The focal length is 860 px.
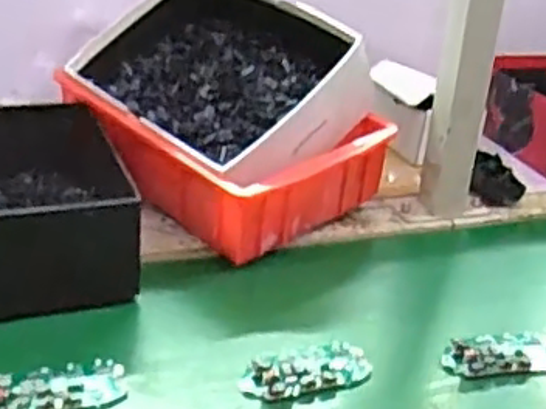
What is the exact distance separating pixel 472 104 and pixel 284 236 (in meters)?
0.224

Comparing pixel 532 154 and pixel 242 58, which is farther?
pixel 532 154

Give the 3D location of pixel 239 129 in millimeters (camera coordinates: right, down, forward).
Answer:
(-30, -68, 776)

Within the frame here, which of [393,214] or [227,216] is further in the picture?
[393,214]

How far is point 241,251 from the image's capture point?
0.754 metres

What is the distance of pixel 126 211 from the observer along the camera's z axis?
2.199ft

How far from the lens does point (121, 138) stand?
0.835 metres

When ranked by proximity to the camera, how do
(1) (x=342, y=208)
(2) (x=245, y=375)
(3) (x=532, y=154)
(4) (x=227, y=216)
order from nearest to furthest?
(2) (x=245, y=375), (4) (x=227, y=216), (1) (x=342, y=208), (3) (x=532, y=154)

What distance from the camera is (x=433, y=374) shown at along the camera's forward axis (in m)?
0.660

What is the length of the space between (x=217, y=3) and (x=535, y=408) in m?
0.531

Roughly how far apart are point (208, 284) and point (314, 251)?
0.401 ft

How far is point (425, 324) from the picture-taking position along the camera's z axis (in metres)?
0.757

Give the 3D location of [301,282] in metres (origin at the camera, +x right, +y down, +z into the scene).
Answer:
(0.027, 0.073, 0.799)

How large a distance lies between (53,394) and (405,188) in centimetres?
46.1

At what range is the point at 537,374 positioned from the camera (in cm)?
66.8

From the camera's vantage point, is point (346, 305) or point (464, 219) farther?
point (464, 219)

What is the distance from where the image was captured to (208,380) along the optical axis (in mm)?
627

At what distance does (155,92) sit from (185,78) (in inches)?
1.25

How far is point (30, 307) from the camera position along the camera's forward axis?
669 millimetres

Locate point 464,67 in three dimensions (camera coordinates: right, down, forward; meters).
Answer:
(0.180, -0.129, 0.795)

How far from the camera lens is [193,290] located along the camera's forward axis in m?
0.757

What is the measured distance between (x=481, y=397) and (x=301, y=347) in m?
0.143

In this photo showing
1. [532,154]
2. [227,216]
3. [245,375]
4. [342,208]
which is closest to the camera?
[245,375]
